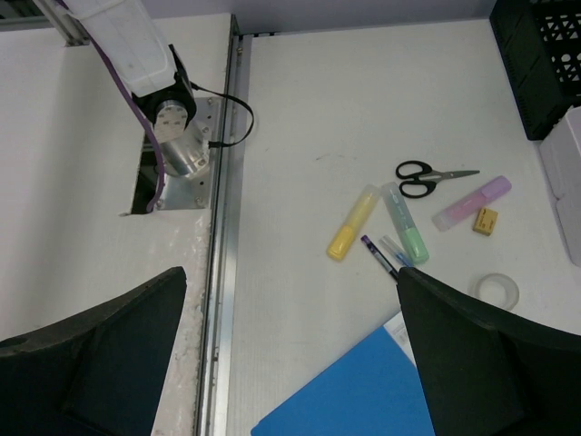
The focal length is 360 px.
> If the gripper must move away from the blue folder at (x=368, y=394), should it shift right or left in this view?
left
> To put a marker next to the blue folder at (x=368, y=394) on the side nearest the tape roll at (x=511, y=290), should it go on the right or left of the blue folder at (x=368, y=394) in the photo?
right
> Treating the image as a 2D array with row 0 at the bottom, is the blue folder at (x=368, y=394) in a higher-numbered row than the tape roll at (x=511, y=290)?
no
